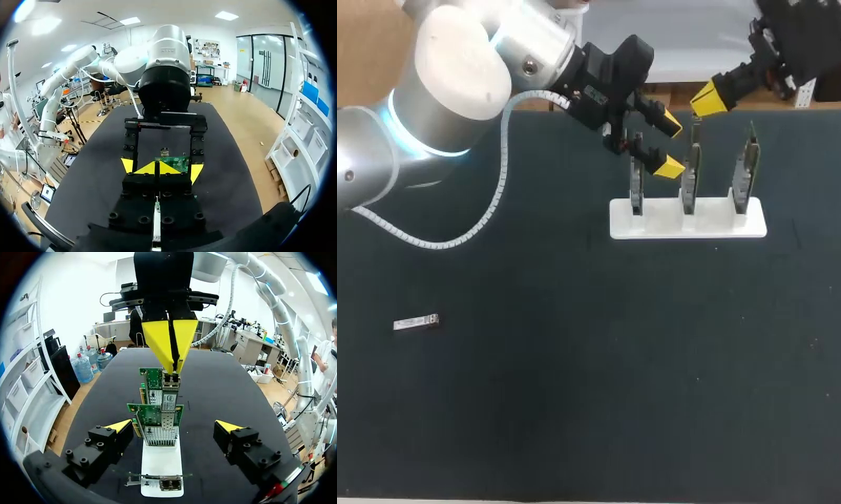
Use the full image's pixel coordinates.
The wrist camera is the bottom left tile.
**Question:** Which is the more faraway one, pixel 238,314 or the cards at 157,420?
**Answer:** My answer is pixel 238,314.

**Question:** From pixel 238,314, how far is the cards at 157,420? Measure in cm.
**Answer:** It's about 323.4cm.

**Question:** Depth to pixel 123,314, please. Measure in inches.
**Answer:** That's 95.9in.

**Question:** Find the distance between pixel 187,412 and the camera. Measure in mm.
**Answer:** It's about 290mm away.

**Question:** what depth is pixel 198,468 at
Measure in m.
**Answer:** Close to 0.170m.

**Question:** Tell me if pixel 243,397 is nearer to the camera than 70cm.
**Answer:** yes

